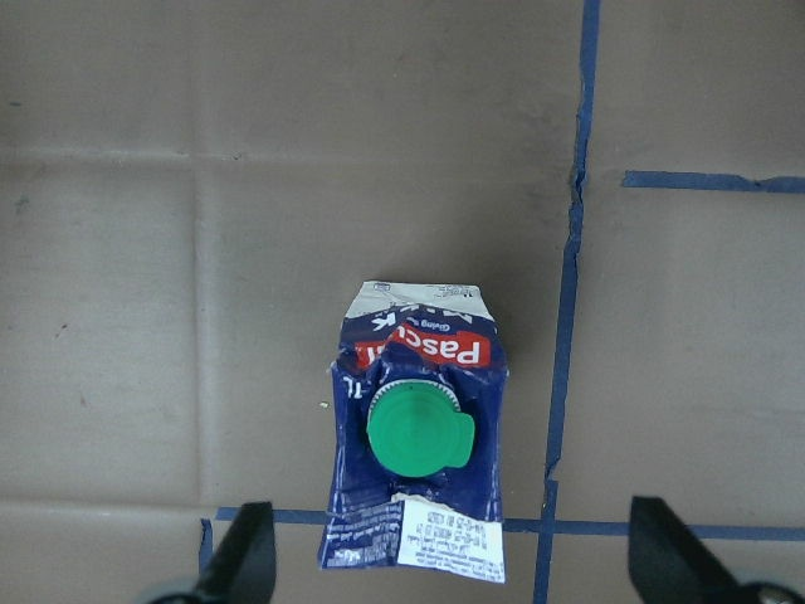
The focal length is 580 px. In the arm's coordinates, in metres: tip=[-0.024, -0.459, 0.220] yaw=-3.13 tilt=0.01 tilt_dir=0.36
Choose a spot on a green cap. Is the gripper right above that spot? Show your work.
Green cap: at (420, 433)
Where the gripper would land: (442, 467)
Gap right in the picture ≈ -0.008 m
Gap up in the picture ≈ 0.011 m
Picture right, in the arm's axes = (cos(yaw), sin(yaw)) = (cos(-3.13), sin(-3.13)) = (-1.000, -0.012)
Picture up, in the arm's axes = (-sin(yaw), cos(yaw)) = (0.012, -1.000)
Move = gap right × picture right + gap up × picture up = -0.008 × (-1.000, -0.012) + 0.011 × (0.012, -1.000) = (0.008, -0.011) m
New position = tip + move = (-0.024, -0.459) + (0.008, -0.011) = (-0.016, -0.470) m
Distance to move = √(0.008² + (-0.011)²) = 0.014 m
Lined up (within 0.02 m)? 0.014 < 0.02, so yes
